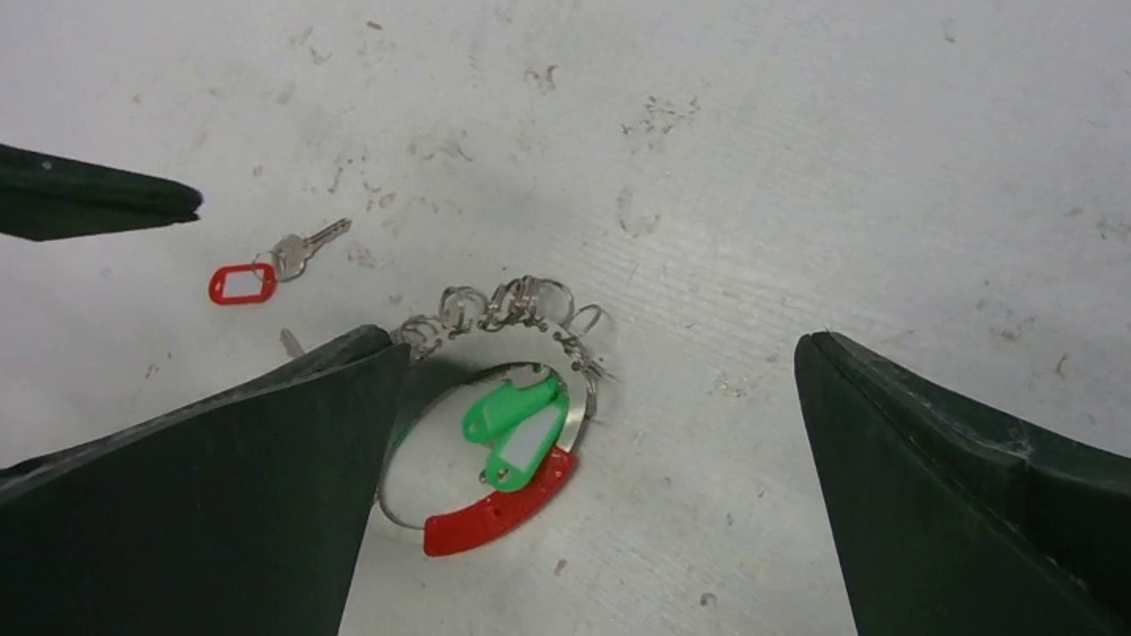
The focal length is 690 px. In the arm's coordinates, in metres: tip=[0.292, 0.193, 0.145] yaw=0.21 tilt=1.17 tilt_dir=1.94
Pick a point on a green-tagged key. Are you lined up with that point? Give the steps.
Green-tagged key: pixel (510, 402)
Spot straight below the gripper: (726, 387)
Error right in the picture ~ -0.096 m
Error up in the picture ~ -0.005 m
Picture right, in the arm's axes = (cos(yaw), sin(yaw)) = (cos(0.21), sin(0.21)) = (0.978, 0.208)
Picture up, in the arm's axes = (-sin(yaw), cos(yaw)) = (-0.208, 0.978)
Move = error right * picture right + error up * picture up = -0.096 * (0.978, 0.208) + (-0.005) * (-0.208, 0.978) = (-0.093, -0.025) m
Target = tip + move = (0.292, 0.193) + (-0.093, -0.025) = (0.199, 0.168) m
Distance to move = sqrt((-0.093)**2 + (-0.025)**2) = 0.096 m
Lined up (within 0.02 m)? 0.096 >= 0.02, so no
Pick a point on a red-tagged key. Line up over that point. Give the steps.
Red-tagged key: pixel (244, 280)
Spot straight below the gripper: (726, 387)
Error right in the picture ~ -0.269 m
Error up in the picture ~ 0.066 m
Picture right, in the arm's axes = (cos(yaw), sin(yaw)) = (cos(0.21), sin(0.21)) = (0.978, 0.208)
Picture up, in the arm's axes = (-sin(yaw), cos(yaw)) = (-0.208, 0.978)
Move = error right * picture right + error up * picture up = -0.269 * (0.978, 0.208) + 0.066 * (-0.208, 0.978) = (-0.277, 0.009) m
Target = tip + move = (0.292, 0.193) + (-0.277, 0.009) = (0.015, 0.202) m
Distance to move = sqrt((-0.277)**2 + 0.009**2) = 0.277 m
Already lined up (within 0.02 m)? 0.277 >= 0.02, so no
